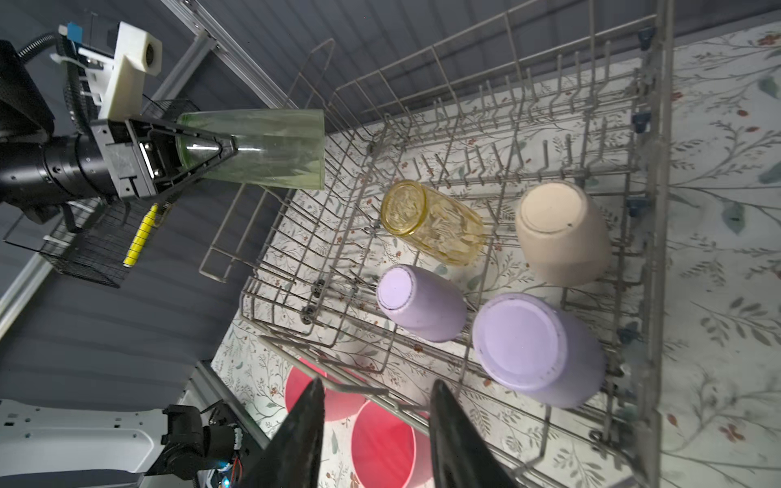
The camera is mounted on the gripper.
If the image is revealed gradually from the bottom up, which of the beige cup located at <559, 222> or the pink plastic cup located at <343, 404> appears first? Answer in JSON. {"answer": "the pink plastic cup"}
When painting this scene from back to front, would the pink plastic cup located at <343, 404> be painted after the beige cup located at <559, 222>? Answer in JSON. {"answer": "no"}
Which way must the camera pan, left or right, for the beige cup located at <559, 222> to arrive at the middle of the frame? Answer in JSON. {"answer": "right"}
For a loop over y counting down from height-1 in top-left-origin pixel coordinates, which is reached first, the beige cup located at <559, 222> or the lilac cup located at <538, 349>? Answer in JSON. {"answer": "the lilac cup"}
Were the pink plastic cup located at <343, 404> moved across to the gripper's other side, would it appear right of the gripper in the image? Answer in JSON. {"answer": "yes"}
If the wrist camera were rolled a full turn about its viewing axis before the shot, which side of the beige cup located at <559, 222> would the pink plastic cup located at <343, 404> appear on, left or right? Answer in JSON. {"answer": "left"}
